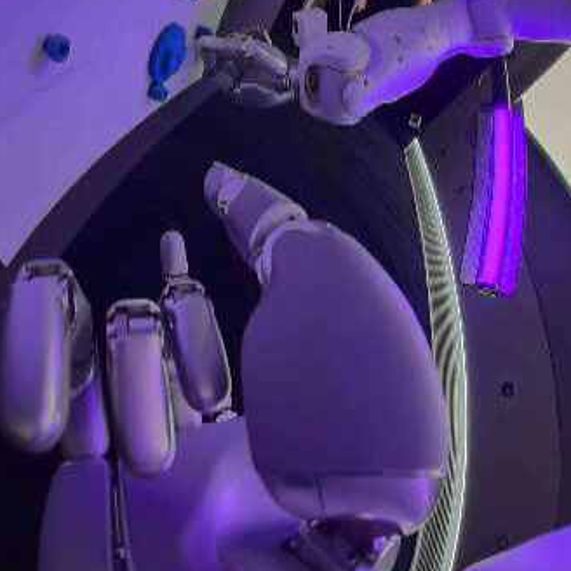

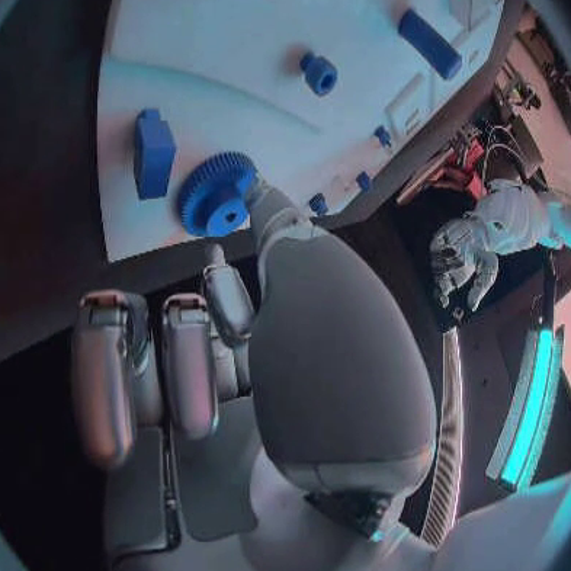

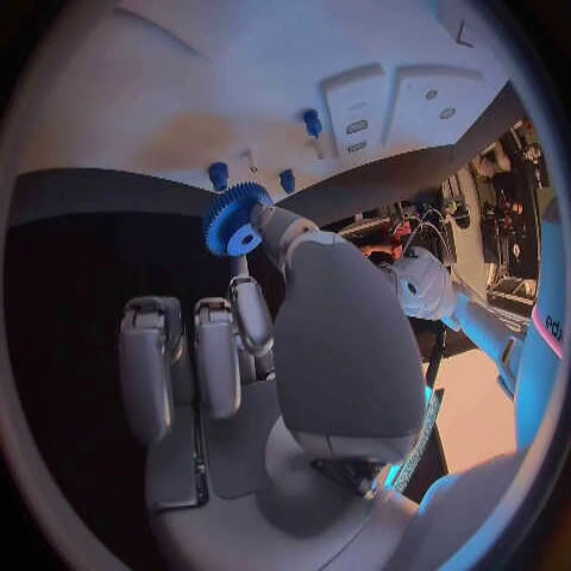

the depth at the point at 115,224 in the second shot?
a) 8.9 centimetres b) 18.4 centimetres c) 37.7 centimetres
a
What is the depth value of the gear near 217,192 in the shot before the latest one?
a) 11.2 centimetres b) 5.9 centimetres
a
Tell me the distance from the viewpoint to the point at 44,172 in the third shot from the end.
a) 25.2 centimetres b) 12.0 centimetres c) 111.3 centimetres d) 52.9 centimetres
b
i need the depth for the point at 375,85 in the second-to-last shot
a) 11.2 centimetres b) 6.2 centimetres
a
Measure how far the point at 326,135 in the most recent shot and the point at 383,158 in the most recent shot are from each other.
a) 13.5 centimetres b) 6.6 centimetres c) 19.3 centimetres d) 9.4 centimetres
a
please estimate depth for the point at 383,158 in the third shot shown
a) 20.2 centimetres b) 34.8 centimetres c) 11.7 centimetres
a
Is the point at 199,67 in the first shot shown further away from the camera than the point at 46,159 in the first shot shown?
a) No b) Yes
b
